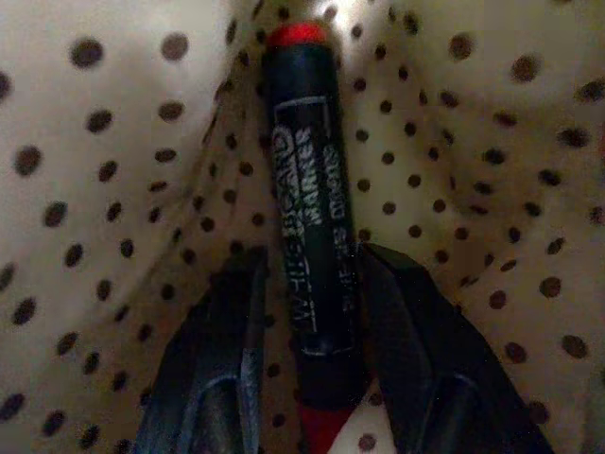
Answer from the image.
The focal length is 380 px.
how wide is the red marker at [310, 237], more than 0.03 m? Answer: No.
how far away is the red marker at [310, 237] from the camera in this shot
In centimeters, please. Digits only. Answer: 9.8
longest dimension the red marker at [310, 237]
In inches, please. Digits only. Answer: 3.9
